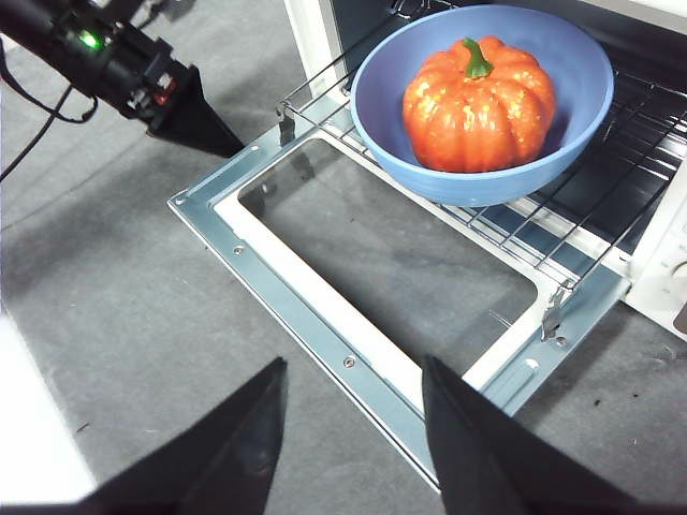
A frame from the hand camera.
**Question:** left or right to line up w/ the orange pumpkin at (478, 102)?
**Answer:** right

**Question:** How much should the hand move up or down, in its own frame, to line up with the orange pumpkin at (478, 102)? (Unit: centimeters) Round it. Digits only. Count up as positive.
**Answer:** 6

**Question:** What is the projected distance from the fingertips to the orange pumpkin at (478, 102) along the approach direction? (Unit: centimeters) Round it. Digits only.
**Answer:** 15

